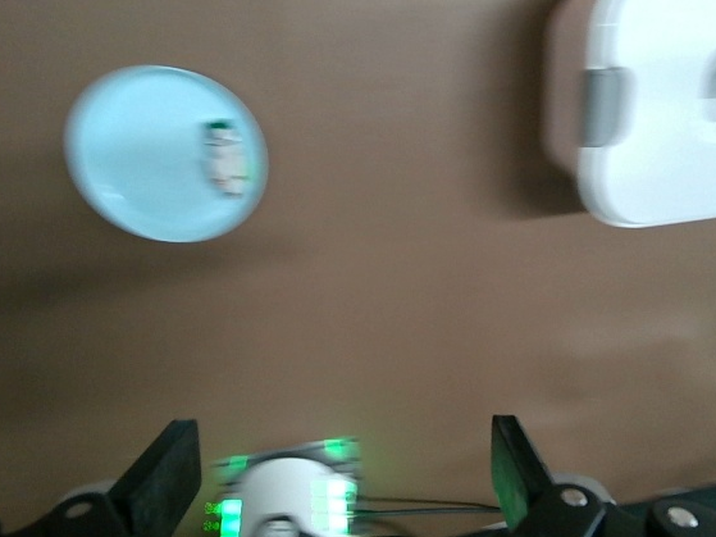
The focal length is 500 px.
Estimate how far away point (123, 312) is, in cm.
58.6
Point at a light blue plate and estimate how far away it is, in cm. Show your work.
Position in the image: (137, 149)
Edges: (67, 153), (265, 153)
Size in the image = 265 - 67 = 198 px
Real size ≈ 20.3 cm
Distance = focal length × real size / size in the image = 500 × 20.3 / 198 = 51.3 cm
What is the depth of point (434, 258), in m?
0.622
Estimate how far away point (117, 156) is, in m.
0.515
